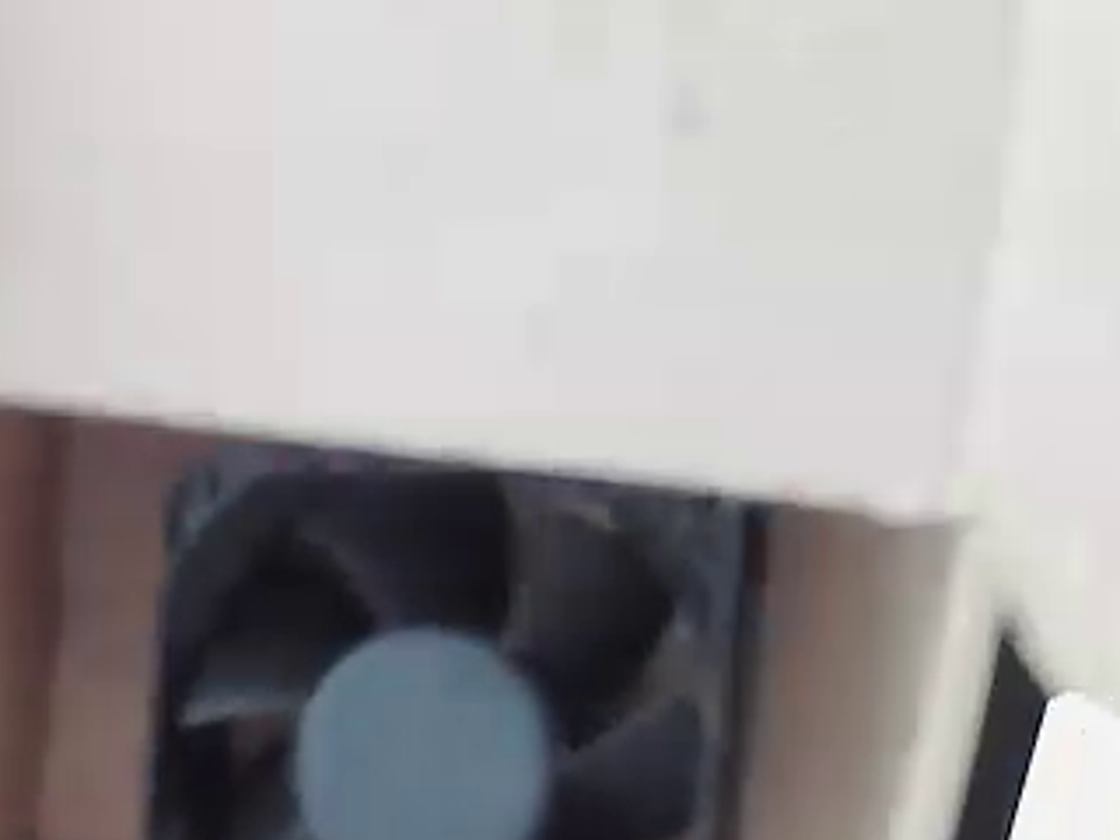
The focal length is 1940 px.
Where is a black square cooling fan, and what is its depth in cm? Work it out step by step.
Pixel: (432, 771)
Opposite edges: (154, 734), (732, 790)
Size in pixels = √((732 - 154)² + (790 - 734)²) = 581 px
True size ≈ 9.6 cm
Depth = focal length × true size / size in pixels = 1940 × 9.6 / 581 = 32.1 cm
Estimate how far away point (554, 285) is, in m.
0.218
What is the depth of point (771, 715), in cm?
30.5
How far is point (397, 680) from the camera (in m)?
0.309
